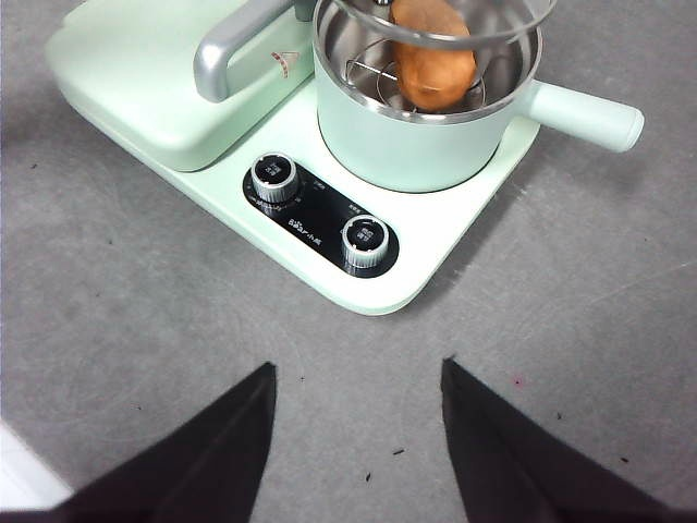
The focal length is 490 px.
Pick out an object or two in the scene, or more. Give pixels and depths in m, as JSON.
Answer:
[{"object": "orange-brown potato", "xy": [433, 59], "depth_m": 0.335}, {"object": "pot", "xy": [420, 142], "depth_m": 0.320}]

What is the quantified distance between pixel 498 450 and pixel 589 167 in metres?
0.449

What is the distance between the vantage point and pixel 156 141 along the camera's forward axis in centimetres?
35.5

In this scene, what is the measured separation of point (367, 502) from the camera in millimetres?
339

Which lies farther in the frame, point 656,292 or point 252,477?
point 656,292

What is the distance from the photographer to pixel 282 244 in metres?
0.359

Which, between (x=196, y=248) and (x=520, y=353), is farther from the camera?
(x=196, y=248)

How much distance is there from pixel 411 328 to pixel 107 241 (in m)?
0.263

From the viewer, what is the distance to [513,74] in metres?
0.345

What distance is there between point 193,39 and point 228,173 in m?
0.112

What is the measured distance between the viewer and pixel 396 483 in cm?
34.4

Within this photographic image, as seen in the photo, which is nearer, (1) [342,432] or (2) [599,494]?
(2) [599,494]

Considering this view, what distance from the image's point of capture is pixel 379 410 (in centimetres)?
36.5

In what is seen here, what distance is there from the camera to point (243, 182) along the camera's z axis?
1.229 feet

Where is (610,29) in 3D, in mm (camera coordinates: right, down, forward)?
(282, -257, 550)

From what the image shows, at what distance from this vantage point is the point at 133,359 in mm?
373

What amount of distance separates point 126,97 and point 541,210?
0.355 meters

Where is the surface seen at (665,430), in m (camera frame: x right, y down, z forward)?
(0.230, 0.128, 0.367)
